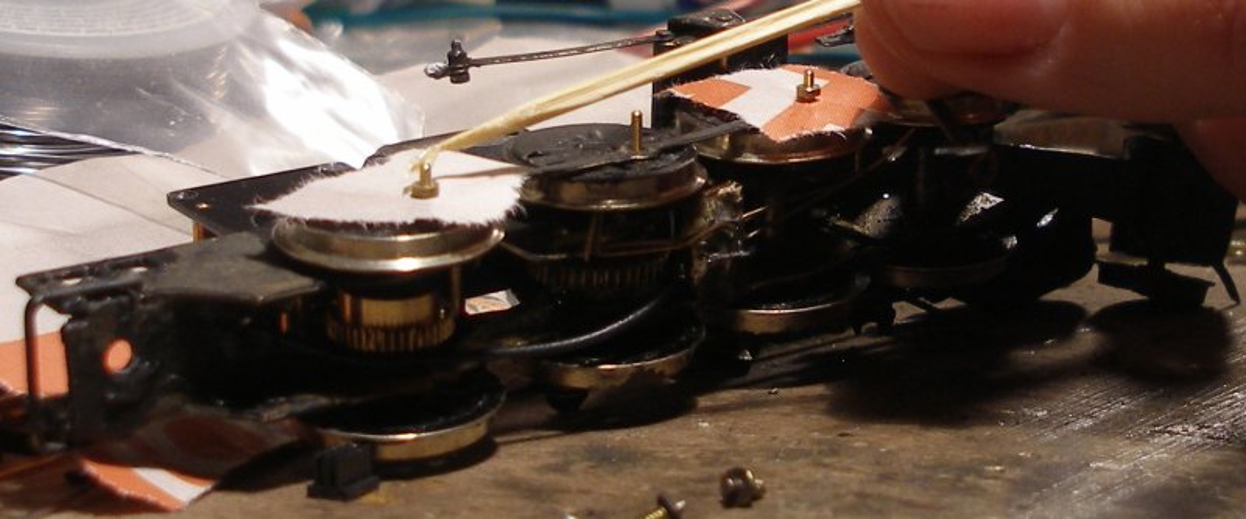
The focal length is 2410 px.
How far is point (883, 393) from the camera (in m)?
0.22
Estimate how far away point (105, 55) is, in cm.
29.9
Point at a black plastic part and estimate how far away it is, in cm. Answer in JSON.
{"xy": [1156, 284], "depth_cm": 24.2}
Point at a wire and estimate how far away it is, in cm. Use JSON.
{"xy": [586, 337], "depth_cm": 20.0}
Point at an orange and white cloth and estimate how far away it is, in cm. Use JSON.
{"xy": [782, 103], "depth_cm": 22.1}
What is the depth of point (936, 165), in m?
0.23
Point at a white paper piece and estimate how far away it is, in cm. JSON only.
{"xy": [394, 206], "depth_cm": 19.3}
